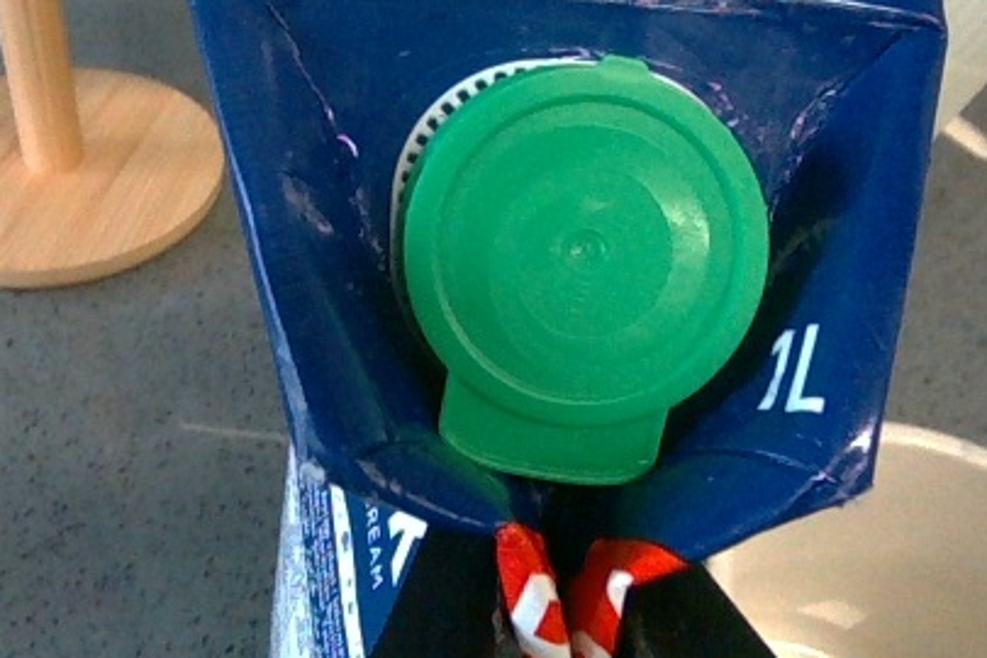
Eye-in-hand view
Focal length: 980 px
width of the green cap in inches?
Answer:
1.1
